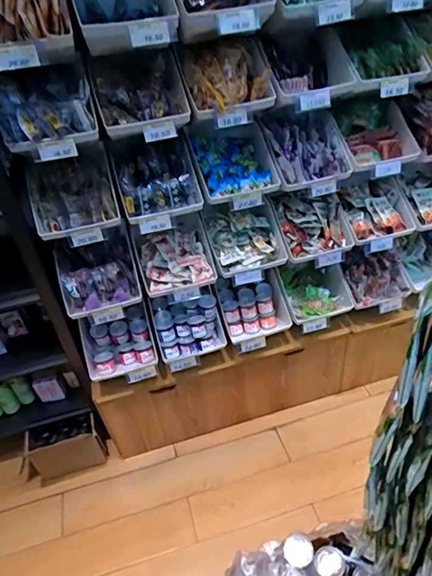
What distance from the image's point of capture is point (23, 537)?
1450 mm

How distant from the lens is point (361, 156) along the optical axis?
1277 mm

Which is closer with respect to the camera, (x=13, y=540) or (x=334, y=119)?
(x=334, y=119)

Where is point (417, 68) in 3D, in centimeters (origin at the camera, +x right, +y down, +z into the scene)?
(53.4, -58.2, 112.6)

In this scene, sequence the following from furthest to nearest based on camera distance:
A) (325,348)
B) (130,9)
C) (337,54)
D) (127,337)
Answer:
(325,348), (127,337), (337,54), (130,9)

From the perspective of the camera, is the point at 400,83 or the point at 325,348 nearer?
the point at 400,83

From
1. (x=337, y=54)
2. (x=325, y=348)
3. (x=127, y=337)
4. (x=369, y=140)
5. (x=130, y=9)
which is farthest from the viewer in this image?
(x=325, y=348)

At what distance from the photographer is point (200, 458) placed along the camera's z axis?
1.61m

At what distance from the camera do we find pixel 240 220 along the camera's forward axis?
1329 mm

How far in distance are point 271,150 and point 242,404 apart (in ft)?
3.08

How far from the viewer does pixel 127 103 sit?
106.5 cm

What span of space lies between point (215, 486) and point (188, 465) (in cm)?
13.3

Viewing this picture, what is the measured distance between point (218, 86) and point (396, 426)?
0.86 metres

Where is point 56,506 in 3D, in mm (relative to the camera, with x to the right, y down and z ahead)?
(-551, 756, 1520)

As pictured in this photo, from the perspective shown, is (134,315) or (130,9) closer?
(130,9)

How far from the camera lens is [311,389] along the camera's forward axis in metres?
1.74

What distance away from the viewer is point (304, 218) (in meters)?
1.32

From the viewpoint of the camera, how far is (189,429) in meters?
1.65

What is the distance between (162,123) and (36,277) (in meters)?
0.77

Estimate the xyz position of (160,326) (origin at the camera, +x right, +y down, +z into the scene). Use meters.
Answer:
(-0.179, 0.126, 1.405)

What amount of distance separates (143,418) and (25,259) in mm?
675

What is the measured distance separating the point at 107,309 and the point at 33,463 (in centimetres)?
70.3

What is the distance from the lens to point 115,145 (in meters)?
1.16
